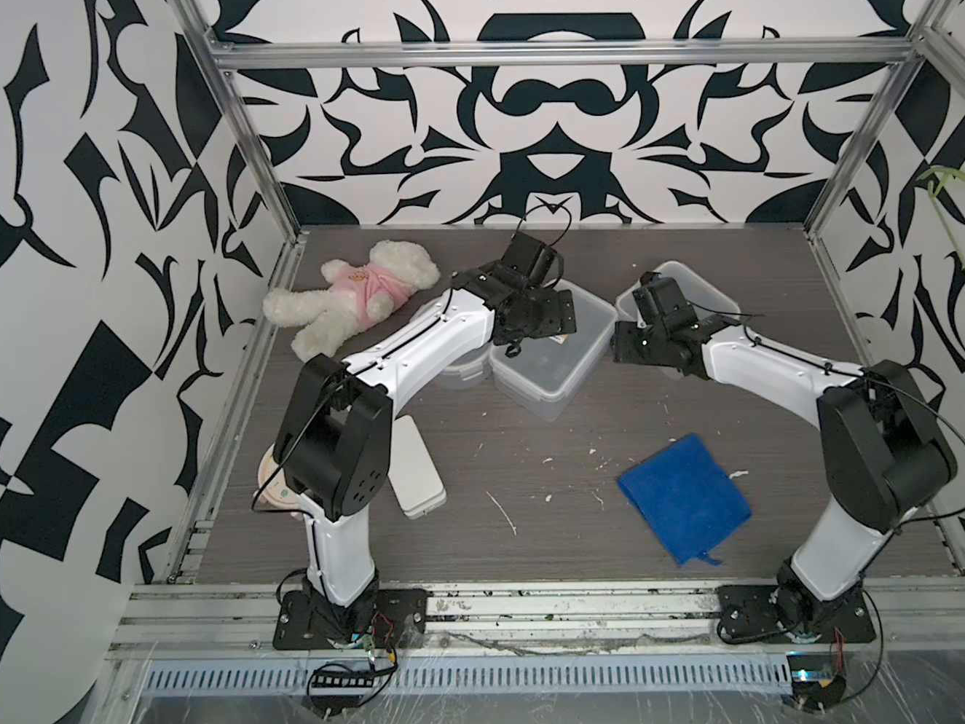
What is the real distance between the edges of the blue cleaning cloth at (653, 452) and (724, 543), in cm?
16.3
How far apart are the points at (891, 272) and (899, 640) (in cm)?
58.9
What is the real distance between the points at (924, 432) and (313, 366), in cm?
55.3
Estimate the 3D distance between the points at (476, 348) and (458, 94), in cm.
58.1
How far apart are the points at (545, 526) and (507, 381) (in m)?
0.225
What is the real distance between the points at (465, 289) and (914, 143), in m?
0.853
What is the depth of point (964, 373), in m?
0.851
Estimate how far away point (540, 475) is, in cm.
88.9
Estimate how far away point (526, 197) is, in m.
1.210
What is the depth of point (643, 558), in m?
0.805
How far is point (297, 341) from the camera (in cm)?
93.0
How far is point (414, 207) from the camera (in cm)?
122.4
